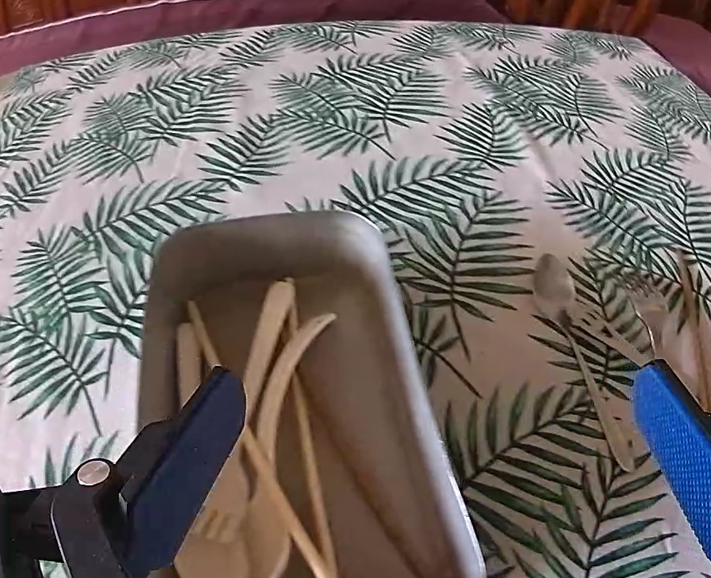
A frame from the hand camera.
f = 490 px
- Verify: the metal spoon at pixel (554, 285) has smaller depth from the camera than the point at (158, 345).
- No
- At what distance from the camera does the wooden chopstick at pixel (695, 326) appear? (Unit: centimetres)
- 27.0 cm
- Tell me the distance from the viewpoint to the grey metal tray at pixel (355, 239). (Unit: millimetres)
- 265 mm
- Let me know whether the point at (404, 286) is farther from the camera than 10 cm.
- Yes
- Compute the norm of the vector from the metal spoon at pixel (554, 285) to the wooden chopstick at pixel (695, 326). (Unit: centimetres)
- 11.0 cm
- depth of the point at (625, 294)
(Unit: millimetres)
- 291 mm
